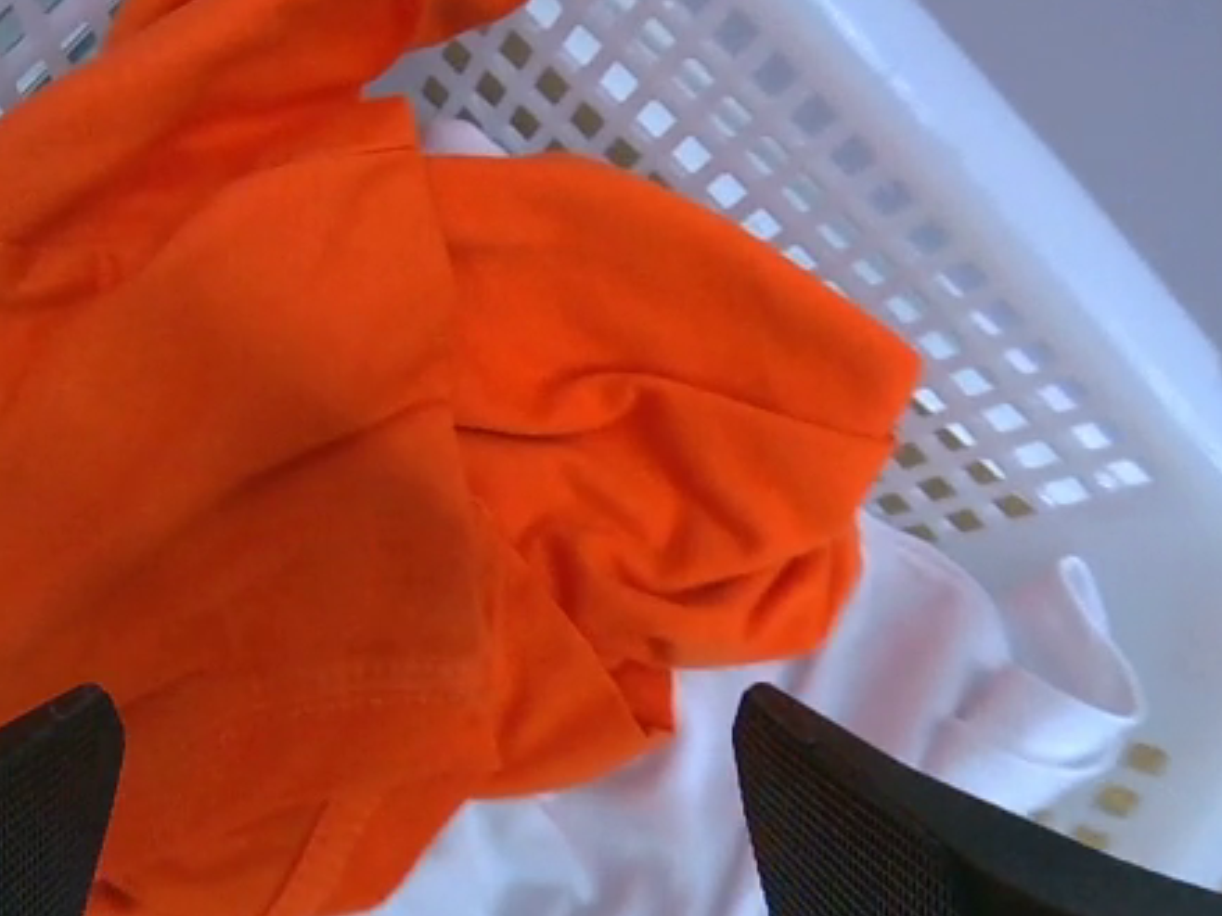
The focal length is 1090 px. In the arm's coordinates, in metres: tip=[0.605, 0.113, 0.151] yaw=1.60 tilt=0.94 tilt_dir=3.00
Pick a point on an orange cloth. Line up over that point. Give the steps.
Orange cloth: at (332, 441)
Spot straight below the gripper: (365, 688)
Gap right in the image ~ -0.007 m
Gap up in the image ~ 0.043 m
Image right, in the arm's axes = (cos(yaw), sin(yaw)) = (cos(1.60), sin(1.60)) = (-0.029, 1.000)
Image up, in the arm's axes = (-sin(yaw), cos(yaw)) = (-1.000, -0.029)
Move = gap right * image right + gap up * image up = -0.007 * (-0.029, 1.000) + 0.043 * (-1.000, -0.029) = (-0.043, -0.008) m
Target = tip + move = (0.605, 0.113) + (-0.043, -0.008) = (0.562, 0.105) m
Distance to move = sqrt((-0.043)**2 + (-0.008)**2) = 0.044 m
Lined up already (within 0.02 m)? 0.044 >= 0.02, so no
